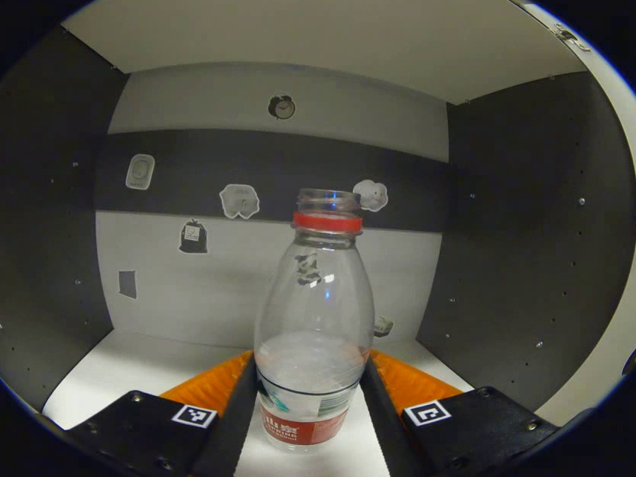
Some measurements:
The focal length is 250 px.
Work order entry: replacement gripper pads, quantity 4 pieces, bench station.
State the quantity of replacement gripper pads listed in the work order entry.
4 pieces
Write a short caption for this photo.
Gripper holding a clear plastic bottle
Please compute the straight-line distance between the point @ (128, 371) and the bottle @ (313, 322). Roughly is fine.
Roughly 281 mm in a straight line.
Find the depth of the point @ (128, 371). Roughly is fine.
Roughly 182 mm.
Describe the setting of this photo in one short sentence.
It is a box-like enclosure with dark side panels, a white floor and a grey-and-white striped back wall with stickers on it.
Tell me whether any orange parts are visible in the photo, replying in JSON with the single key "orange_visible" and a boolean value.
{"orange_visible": true}
